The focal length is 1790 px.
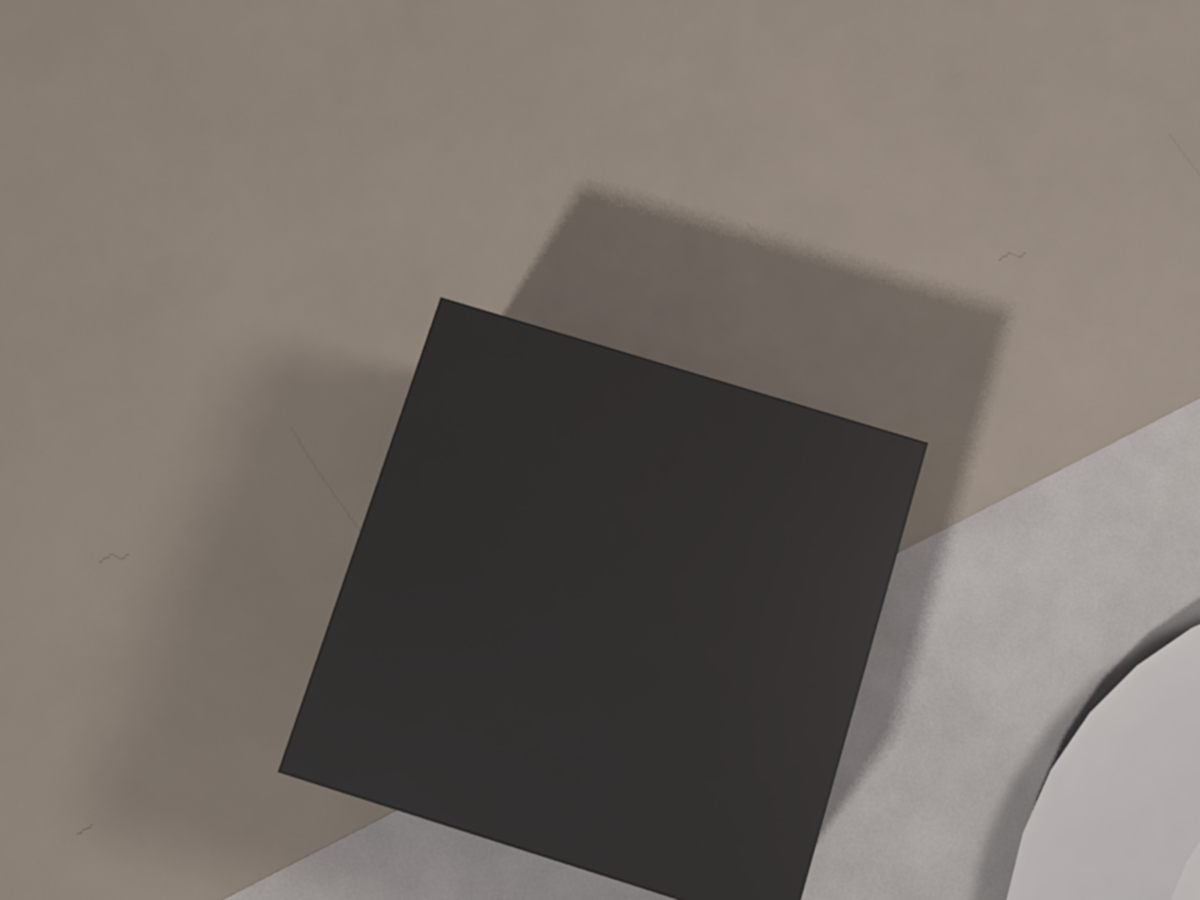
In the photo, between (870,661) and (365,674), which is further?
(870,661)

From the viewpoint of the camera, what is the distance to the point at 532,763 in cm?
45.7

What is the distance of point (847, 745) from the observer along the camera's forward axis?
543mm

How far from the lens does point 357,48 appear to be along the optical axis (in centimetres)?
59.2

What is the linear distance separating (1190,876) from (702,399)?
8.31 inches

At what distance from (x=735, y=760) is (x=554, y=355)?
0.384 ft

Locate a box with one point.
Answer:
(608, 612)

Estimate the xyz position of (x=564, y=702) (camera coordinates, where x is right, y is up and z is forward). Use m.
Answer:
(-0.009, -0.065, 0.460)

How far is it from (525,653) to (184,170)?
0.724 feet

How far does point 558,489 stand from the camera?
1.549 feet

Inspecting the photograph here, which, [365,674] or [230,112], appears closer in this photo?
[365,674]

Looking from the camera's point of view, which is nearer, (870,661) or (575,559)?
(575,559)

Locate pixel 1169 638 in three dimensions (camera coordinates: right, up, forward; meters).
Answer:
(0.175, -0.058, 0.550)

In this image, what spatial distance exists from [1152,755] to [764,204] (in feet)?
0.686

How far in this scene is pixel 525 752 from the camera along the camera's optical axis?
0.458 meters

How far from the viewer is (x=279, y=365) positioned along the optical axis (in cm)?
56.9

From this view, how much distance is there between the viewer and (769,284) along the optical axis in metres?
0.575

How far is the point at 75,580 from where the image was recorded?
0.555 m
